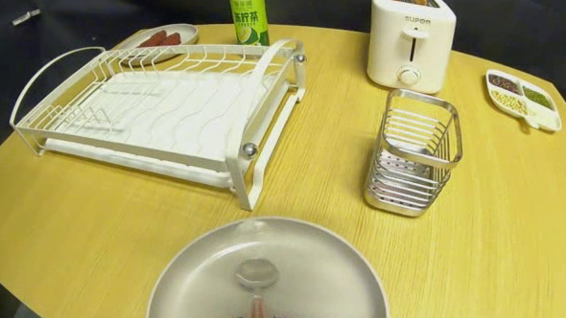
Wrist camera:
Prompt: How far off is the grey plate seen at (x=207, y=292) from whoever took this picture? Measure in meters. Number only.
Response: 0.237

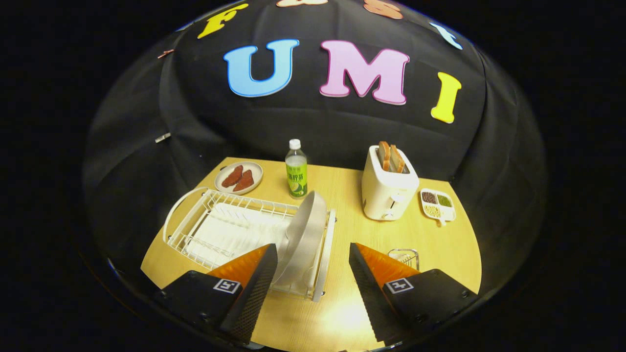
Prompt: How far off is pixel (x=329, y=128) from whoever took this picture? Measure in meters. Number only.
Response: 0.615

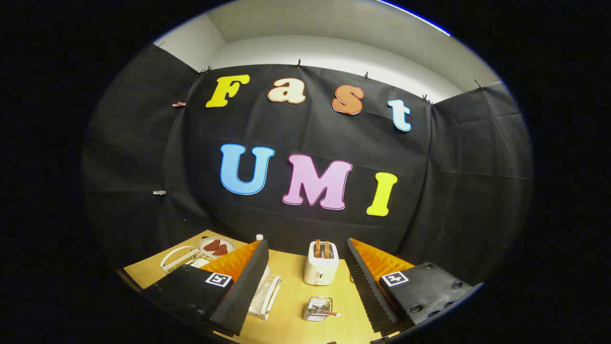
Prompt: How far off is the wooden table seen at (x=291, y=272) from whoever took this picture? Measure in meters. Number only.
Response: 0.598

